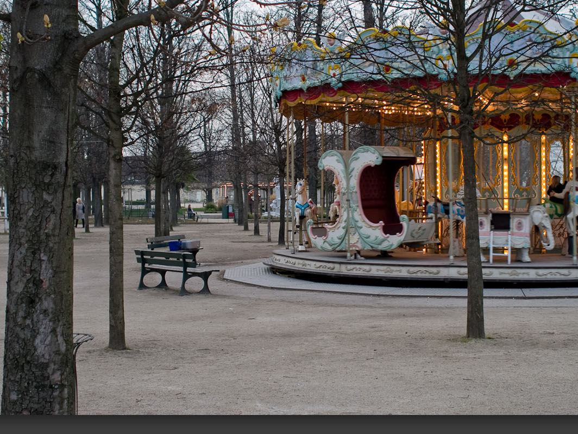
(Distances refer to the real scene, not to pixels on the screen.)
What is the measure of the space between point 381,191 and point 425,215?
1.28 meters

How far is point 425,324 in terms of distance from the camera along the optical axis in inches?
414

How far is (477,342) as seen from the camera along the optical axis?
29.3 feet

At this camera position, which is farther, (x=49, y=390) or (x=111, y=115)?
(x=111, y=115)

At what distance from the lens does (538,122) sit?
18.5 meters

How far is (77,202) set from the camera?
1887 inches

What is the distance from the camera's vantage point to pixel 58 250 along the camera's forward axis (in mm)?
4601

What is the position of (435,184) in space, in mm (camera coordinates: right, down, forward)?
(3798, -834, 19180)

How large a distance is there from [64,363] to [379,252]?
1289cm

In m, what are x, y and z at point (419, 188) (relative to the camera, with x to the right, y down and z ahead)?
(3.57, -0.78, 20.32)

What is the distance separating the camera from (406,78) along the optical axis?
50.1ft

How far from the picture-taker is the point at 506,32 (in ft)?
40.2

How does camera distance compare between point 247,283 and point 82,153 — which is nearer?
point 247,283

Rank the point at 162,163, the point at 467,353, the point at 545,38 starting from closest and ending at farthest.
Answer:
the point at 467,353, the point at 545,38, the point at 162,163

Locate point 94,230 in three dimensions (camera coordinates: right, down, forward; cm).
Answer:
(-1055, 74, 4164)

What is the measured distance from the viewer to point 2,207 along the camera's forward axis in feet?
195

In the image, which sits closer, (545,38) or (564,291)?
(545,38)

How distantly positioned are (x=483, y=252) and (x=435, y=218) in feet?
5.58

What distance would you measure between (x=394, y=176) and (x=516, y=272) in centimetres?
525

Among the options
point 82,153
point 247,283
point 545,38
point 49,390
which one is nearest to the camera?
point 49,390

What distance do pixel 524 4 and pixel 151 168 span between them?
2376 centimetres

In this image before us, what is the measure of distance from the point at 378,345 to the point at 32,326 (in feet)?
16.8

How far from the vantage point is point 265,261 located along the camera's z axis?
1869 cm
